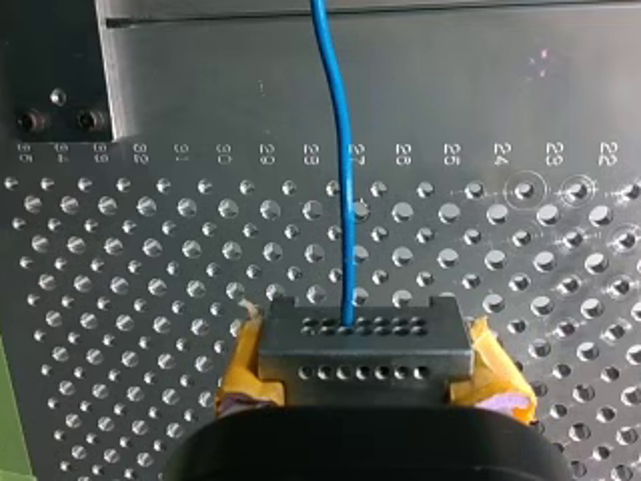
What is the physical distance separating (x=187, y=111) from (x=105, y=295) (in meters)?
0.10

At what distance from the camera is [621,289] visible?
0.24m

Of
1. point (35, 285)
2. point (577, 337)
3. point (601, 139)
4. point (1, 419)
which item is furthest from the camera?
point (1, 419)

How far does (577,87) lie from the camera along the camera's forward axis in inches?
8.99

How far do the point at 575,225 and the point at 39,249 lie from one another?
254mm

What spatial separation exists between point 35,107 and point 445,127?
18.4 centimetres

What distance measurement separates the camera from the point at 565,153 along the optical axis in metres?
0.24

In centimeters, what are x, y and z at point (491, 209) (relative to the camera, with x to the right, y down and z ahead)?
(7.2, -1.3, 24.9)

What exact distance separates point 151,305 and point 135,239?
0.111ft

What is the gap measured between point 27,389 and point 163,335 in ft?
0.31

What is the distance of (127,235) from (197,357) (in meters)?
0.07

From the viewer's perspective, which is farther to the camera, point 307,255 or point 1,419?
point 1,419

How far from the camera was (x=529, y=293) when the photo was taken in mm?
254

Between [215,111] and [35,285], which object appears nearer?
[215,111]

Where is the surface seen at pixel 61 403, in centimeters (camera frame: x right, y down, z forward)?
(-14.0, 8.9, 33.4)

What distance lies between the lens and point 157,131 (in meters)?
0.28

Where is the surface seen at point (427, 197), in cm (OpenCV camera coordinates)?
(4.5, -1.8, 25.4)

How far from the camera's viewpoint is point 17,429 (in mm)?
347

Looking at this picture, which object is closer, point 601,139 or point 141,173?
point 601,139

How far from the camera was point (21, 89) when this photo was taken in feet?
0.93

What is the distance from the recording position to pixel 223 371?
0.30m

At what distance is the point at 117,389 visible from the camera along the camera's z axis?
0.32 m

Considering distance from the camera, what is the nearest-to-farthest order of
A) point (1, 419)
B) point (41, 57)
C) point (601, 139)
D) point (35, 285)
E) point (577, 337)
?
1. point (601, 139)
2. point (577, 337)
3. point (41, 57)
4. point (35, 285)
5. point (1, 419)
